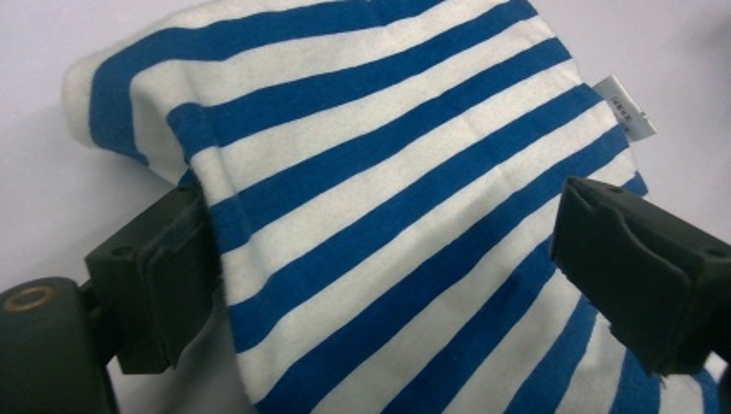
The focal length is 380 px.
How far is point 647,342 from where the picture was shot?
6.9 centimetres

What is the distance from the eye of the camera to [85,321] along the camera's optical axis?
0.053m

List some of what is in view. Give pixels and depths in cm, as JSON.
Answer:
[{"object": "small white tag", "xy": [623, 106], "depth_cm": 15.7}]

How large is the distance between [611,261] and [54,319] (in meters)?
0.097

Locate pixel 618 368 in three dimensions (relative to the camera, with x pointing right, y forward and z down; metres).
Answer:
(0.069, 0.102, 0.044)

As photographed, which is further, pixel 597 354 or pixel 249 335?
pixel 597 354

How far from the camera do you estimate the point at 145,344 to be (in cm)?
6.2

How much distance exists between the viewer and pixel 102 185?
0.092 meters

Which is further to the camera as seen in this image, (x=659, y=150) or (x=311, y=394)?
(x=659, y=150)

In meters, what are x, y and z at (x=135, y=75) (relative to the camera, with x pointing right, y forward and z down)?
(-0.045, 0.073, -0.026)

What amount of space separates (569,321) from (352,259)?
65 mm

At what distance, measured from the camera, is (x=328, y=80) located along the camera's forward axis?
3.61 inches

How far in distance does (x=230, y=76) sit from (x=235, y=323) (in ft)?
0.169

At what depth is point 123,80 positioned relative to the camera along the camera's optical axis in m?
0.073

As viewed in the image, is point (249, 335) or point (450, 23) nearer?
point (249, 335)

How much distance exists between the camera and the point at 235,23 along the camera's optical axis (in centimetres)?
8.4

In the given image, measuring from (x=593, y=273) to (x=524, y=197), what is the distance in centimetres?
3.1

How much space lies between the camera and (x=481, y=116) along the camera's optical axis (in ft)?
0.362
